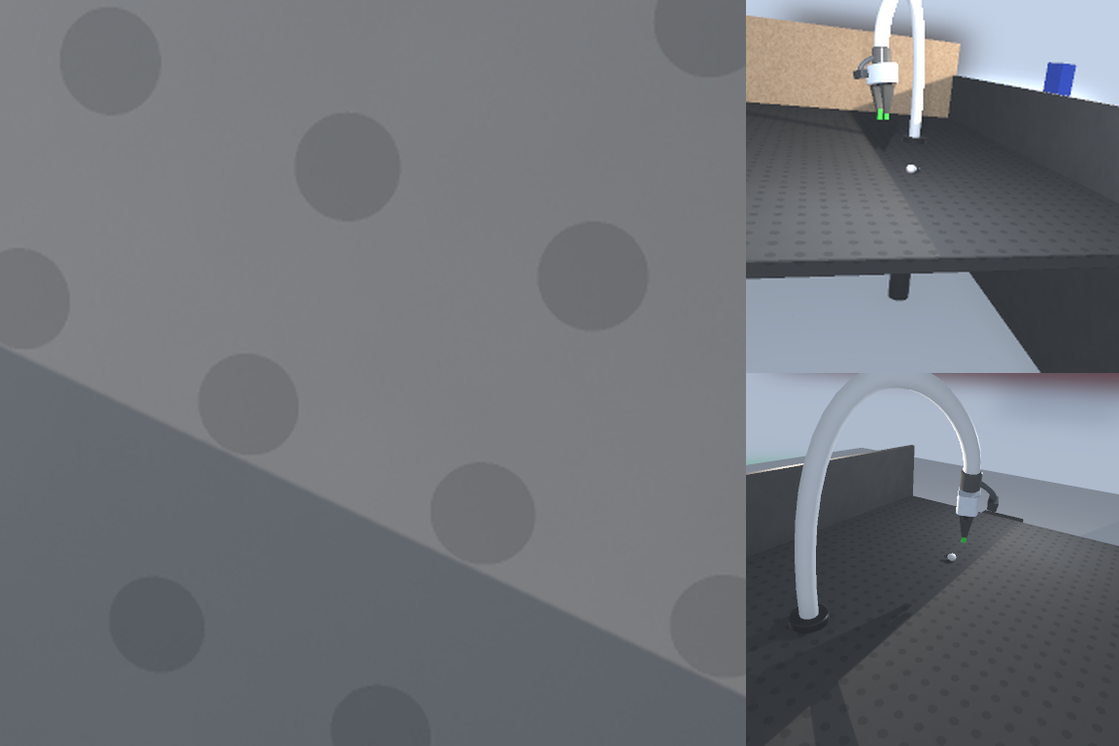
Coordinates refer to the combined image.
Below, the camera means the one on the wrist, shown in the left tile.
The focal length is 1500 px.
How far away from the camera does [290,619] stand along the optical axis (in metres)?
0.26

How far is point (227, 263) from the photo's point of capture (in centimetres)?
24.6

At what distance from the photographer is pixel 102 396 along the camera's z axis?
0.25 meters

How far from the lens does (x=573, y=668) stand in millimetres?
247

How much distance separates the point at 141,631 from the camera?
0.852ft

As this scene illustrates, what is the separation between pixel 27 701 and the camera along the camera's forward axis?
0.872 feet

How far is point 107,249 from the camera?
0.818 feet

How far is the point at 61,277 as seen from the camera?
0.825 feet
